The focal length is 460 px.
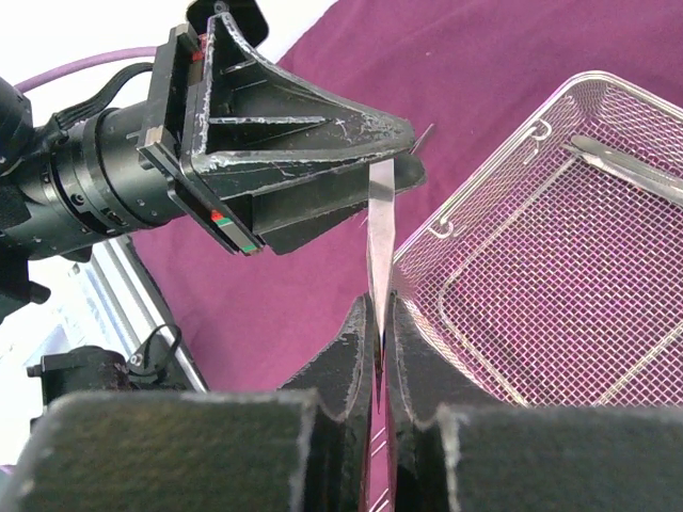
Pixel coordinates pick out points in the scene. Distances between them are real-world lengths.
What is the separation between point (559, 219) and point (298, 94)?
0.280 metres

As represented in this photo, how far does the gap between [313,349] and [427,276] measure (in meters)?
0.137

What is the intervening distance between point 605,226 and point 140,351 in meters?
0.511

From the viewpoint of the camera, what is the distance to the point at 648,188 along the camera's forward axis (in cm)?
35.3

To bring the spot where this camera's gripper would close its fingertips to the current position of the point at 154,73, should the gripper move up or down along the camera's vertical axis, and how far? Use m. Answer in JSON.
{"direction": "up", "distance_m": 0.096}

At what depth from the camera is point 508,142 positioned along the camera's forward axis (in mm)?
359

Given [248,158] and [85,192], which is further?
[85,192]

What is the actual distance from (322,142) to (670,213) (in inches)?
12.31

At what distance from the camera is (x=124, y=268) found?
0.639m

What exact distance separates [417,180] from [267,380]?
0.337 meters

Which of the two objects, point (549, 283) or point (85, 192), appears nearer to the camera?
point (85, 192)

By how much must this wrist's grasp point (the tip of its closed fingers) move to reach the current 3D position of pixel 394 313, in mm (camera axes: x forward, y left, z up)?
(-25, -2, 1)

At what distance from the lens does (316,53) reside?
60.2cm

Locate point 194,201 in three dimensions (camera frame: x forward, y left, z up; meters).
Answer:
(0.194, 0.059, 0.022)

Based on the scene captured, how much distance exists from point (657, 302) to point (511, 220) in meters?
0.134

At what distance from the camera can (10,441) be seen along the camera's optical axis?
0.364 meters

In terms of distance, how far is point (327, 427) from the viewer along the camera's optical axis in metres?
0.039

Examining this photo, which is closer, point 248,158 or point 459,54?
point 248,158

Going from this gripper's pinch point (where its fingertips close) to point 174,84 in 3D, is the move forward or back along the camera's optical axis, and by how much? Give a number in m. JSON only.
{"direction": "forward", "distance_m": 0.053}

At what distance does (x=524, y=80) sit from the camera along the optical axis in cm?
44.5

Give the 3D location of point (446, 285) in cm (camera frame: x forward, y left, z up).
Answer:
(41.3, -9.6, -2.7)

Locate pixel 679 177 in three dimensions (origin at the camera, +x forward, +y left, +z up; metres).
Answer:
(0.346, -0.274, 0.064)

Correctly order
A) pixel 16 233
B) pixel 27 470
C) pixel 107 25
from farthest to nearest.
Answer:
1. pixel 107 25
2. pixel 16 233
3. pixel 27 470

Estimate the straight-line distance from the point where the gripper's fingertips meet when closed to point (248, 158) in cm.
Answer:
7.5

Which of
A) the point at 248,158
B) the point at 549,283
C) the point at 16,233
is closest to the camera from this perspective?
the point at 248,158

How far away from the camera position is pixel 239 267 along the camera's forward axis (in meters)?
0.542

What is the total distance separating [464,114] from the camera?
46.7 centimetres
